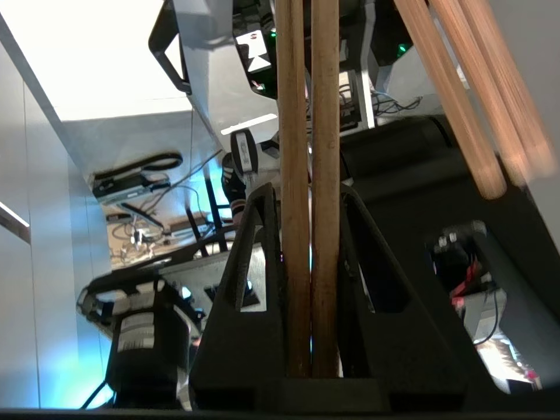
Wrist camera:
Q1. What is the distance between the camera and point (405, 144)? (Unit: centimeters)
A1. 42.9 cm.

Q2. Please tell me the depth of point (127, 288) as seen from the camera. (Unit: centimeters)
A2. 40.1 cm.

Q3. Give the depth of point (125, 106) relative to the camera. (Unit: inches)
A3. 38.2 in.

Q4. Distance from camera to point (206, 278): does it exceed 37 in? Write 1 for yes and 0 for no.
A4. 0

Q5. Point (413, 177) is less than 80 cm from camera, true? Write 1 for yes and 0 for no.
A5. 1

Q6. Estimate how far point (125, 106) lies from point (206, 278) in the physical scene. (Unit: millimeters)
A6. 740 mm.

